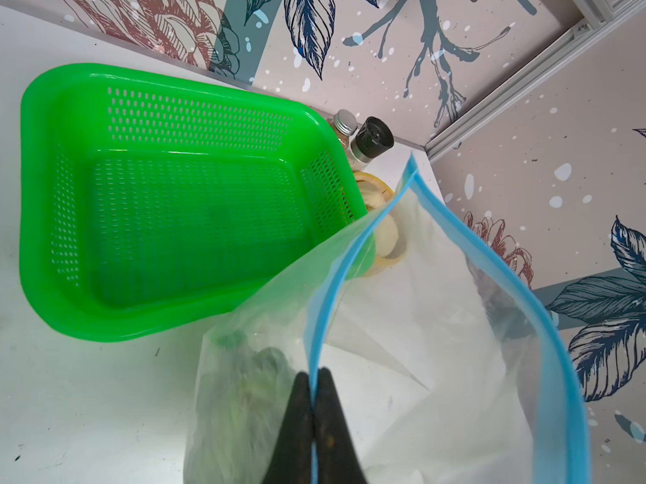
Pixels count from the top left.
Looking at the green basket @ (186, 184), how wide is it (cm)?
37.2 cm wide.
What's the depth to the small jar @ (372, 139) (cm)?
Approximately 48.7 cm.
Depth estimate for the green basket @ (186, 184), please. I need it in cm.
I'd estimate 41.0 cm.
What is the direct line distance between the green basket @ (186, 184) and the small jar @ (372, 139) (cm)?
~29.7 cm
